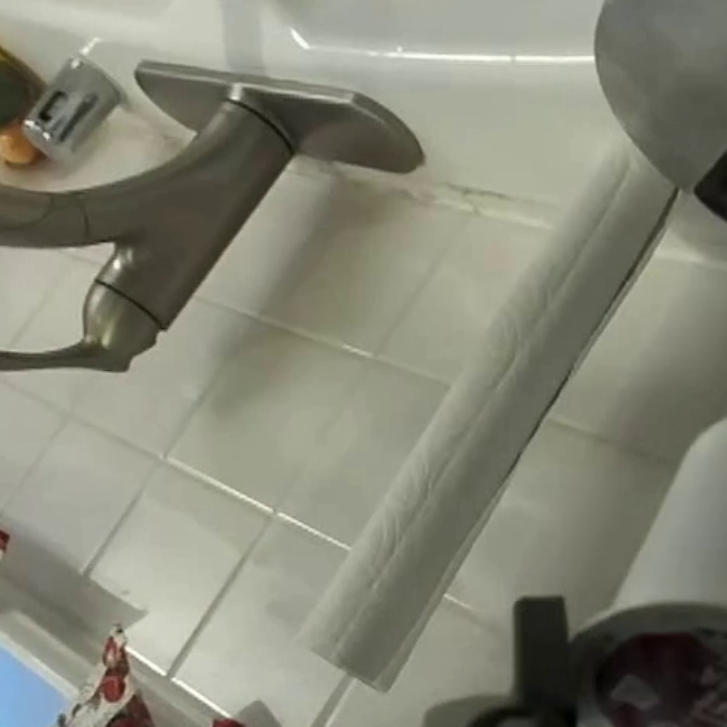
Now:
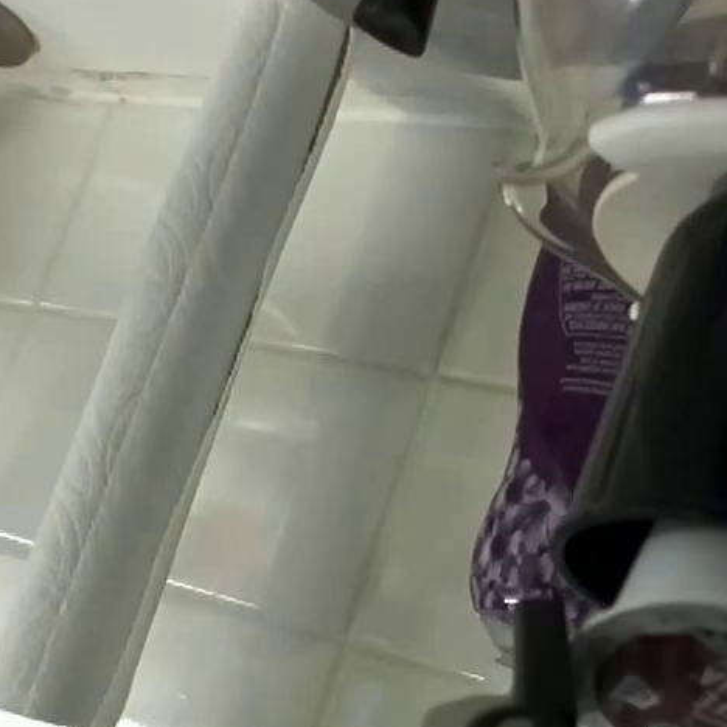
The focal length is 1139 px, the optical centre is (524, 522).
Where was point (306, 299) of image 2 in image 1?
[593, 390]
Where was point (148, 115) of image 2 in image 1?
[494, 226]
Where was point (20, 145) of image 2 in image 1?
[388, 232]
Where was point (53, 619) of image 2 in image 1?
[367, 592]
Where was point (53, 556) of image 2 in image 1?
[376, 546]
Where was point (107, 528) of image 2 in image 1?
[421, 533]
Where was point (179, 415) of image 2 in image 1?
[490, 458]
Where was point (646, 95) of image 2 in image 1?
out of view
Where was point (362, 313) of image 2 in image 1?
[637, 408]
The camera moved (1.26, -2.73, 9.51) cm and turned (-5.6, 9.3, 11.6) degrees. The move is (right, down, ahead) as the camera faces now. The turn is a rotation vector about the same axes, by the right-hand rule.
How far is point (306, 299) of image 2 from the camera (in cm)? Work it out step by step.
Match in image 1: (593, 390)
Lens distortion: small
Without the rotation = (593, 390) rotated by (5.6, -9.3, -11.6) degrees = (368, 282)
Disparity in x = 368 - 306 = 62 px
Pixels from centre = 368 - 524 = -156 px
Depth = (focal length · move right - pixels from centre · move ahead) / disparity = (1139 · 1.26 - (-156) · 9.51) / 62 = (1435.14 - (-1483.56)) / 62 = 2918.7 / 62 = 47.1 cm
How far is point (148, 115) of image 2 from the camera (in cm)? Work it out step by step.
Match in image 1: (494, 226)
Lens distortion: small
Without the rotation = (494, 226) rotated by (5.6, -9.3, -11.6) degrees = (229, 128)
Disparity in x = 229 - 148 = 81 px
Pixels from centre = 229 - 524 = -295 px
Depth = (focal length · move right - pixels from centre · move ahead) / disparity = (1139 · 1.26 - (-295) · 9.51) / 81 = (1435.14 - (-2805.45)) / 81 = 4240.59 / 81 = 52.4 cm
